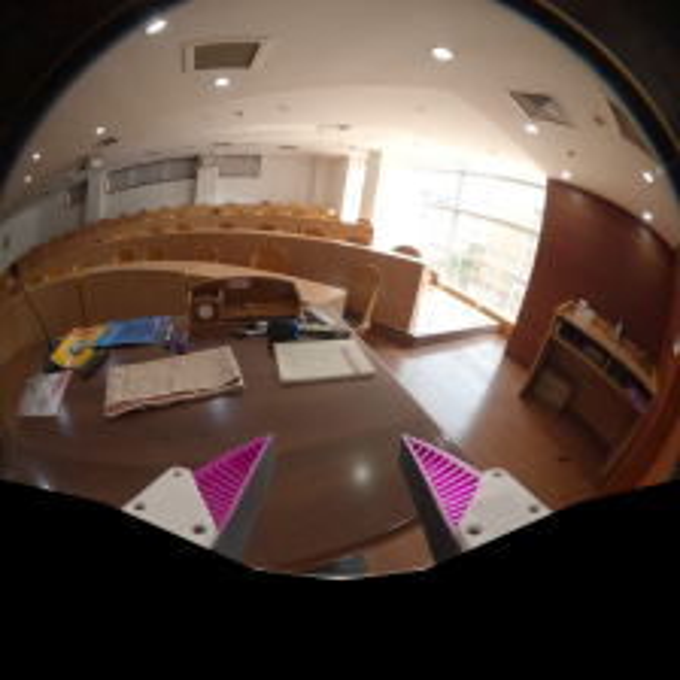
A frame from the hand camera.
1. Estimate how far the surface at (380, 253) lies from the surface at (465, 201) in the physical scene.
2.8m
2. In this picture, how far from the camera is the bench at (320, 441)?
0.5m
